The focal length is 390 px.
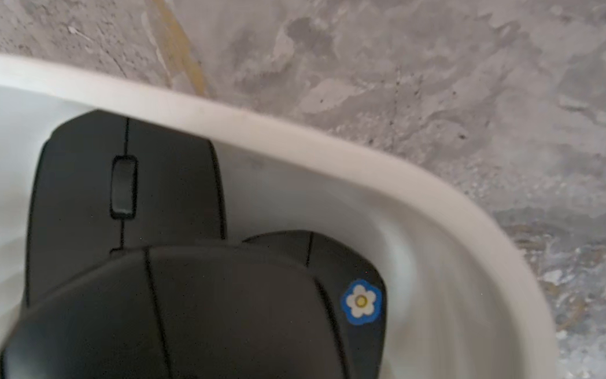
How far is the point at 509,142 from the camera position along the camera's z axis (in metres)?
0.136

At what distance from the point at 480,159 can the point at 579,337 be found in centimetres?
6.7

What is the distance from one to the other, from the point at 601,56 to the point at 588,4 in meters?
0.013

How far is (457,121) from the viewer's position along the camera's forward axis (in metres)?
0.135

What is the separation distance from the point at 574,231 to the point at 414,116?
0.193ft

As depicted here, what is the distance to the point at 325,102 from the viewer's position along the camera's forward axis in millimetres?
133

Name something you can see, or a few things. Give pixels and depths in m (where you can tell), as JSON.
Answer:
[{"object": "flower-stickered black mouse", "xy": [349, 326]}, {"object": "plain black mouse", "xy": [126, 176], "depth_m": 0.098}]

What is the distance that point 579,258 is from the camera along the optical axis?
144 millimetres

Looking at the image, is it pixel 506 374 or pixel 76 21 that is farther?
pixel 76 21

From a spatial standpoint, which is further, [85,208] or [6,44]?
[6,44]

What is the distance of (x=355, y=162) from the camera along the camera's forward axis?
0.233 ft

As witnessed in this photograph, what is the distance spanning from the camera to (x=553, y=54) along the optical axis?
0.131 metres

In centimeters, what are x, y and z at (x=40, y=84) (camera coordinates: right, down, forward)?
(-5.1, -1.9, 6.8)

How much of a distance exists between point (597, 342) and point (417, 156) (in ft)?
0.274

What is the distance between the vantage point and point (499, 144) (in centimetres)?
13.6

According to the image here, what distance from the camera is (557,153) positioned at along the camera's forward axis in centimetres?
13.7

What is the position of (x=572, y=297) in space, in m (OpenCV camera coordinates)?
(0.083, 0.034, 0.146)

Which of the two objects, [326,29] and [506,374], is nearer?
[506,374]
